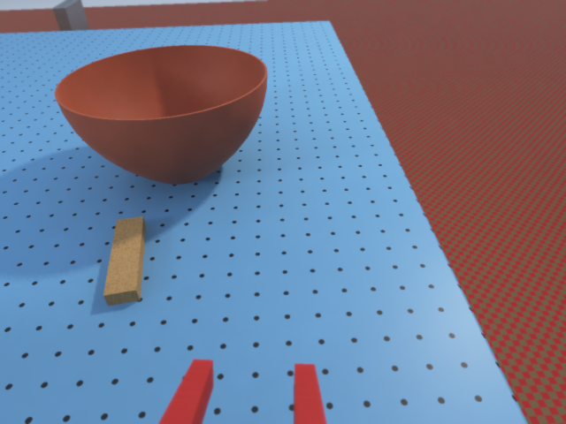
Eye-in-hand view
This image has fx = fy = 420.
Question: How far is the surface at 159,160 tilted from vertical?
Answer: 27°

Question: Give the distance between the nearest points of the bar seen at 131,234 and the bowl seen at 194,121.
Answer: 3 cm

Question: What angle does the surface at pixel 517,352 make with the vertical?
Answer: 90°

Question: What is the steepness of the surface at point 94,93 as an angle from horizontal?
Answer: 73°

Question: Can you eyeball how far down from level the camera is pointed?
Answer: 38°

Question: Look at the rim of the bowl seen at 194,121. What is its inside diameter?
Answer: 14 cm

